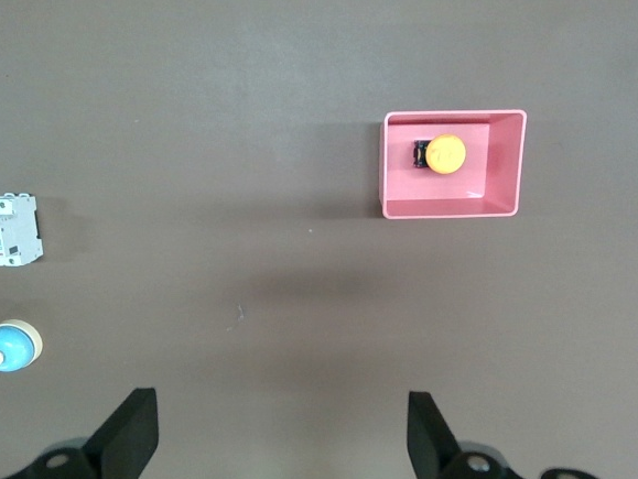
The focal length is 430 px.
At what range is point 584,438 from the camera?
1.993 feet

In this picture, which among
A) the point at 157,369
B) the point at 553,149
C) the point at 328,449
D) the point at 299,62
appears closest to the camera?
the point at 299,62

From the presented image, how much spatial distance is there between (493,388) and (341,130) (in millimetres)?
404

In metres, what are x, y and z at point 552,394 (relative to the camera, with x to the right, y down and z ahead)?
(0.326, 0.217, 0.589)

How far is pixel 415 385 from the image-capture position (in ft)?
1.897

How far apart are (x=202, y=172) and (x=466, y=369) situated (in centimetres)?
43.0

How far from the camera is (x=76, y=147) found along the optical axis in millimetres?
491

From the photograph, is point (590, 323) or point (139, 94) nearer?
point (139, 94)

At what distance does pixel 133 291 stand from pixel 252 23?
349 mm

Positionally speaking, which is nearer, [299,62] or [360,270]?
[299,62]

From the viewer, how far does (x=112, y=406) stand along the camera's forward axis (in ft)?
1.877

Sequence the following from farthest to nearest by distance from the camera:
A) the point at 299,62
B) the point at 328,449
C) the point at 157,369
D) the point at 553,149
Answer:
the point at 328,449, the point at 157,369, the point at 553,149, the point at 299,62

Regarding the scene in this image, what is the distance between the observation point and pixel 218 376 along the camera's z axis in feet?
1.855

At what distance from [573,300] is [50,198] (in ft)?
2.196

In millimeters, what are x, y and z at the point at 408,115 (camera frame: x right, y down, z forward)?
(91, -127, 437)

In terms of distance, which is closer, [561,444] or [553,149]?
[553,149]

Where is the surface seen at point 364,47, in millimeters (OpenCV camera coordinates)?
(50, -213, 477)

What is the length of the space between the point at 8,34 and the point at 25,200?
0.181m

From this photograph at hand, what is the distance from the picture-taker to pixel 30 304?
21.02 inches

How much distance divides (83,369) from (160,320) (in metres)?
0.130

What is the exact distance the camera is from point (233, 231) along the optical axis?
0.520m

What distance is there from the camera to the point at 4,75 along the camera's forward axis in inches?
18.53

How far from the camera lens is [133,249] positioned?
1.710ft
